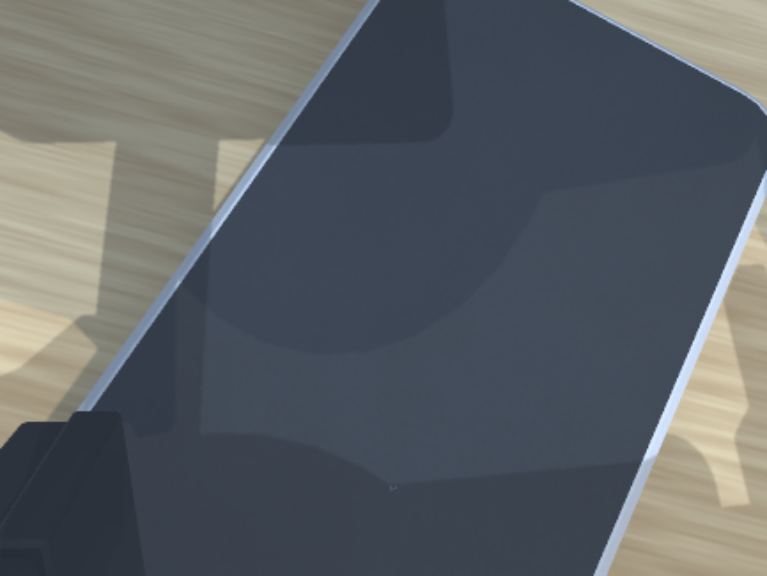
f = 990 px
In this picture, the phone is left of the gripper or right?
A) right
B) left
B
The surface at x=36, y=93 sits on which side of the fingers, left or right?
A) right
B) left
B
Tell me the up/down offset of the surface at x=36, y=93 relative to the end effector's line of sight in the wrist image.
A) 2.7 centimetres down
B) 2.7 centimetres up
B
Tell me whether the jaws would still fall short of the phone once pushed 2 centimetres along their axis.
A) No
B) Yes
B
Tell me how much farther the gripper must advance to line up with the surface at x=36, y=93.
A) 1.7 centimetres
B) 2.6 centimetres
C) 6.4 centimetres
D) 4.1 centimetres
C
